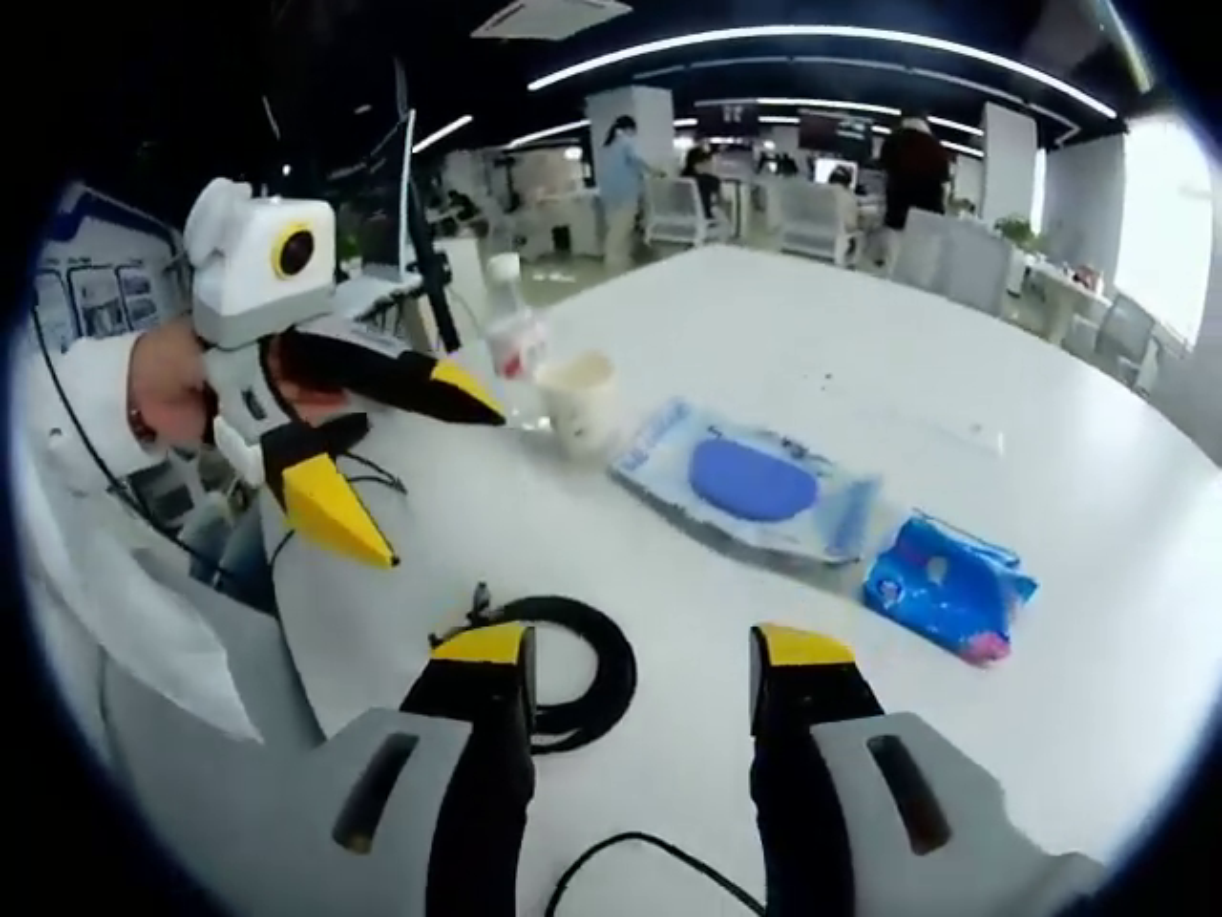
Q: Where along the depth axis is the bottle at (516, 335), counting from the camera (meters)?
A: approx. 0.34m
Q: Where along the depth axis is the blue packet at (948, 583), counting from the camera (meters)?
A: approx. 0.21m
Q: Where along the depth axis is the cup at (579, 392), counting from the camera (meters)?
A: approx. 0.31m
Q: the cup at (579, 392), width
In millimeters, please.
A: approx. 59mm
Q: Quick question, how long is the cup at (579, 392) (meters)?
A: approx. 0.09m
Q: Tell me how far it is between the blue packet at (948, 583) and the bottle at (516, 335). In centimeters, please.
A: approx. 40cm
